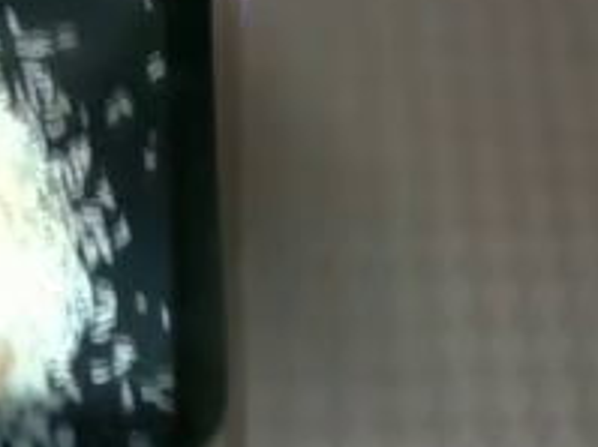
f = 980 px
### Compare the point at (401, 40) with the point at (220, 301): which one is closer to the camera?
the point at (220, 301)

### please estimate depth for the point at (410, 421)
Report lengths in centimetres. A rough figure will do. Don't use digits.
thirty-three centimetres

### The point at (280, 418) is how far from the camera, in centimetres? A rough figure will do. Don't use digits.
thirty-two centimetres

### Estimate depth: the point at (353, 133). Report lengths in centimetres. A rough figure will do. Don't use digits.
thirty-five centimetres

